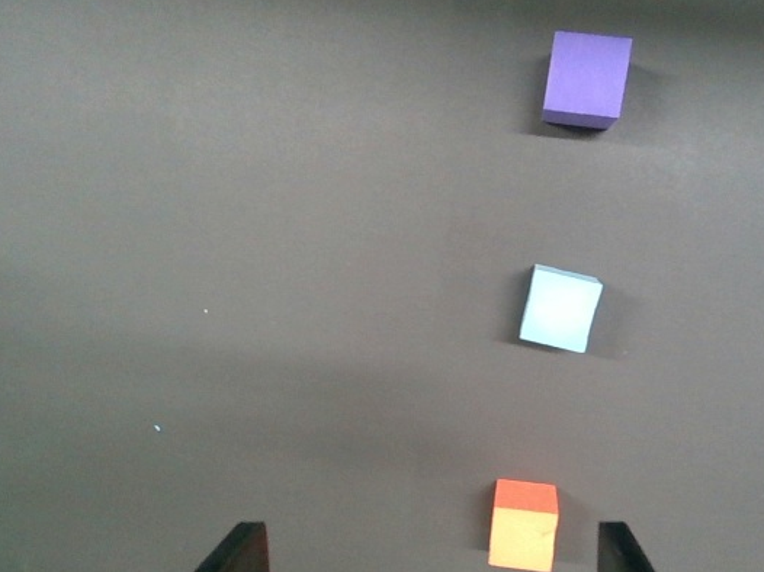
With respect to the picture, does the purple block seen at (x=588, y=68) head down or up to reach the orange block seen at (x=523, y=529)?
down
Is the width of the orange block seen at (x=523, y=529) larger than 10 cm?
no
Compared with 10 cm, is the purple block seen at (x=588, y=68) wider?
no
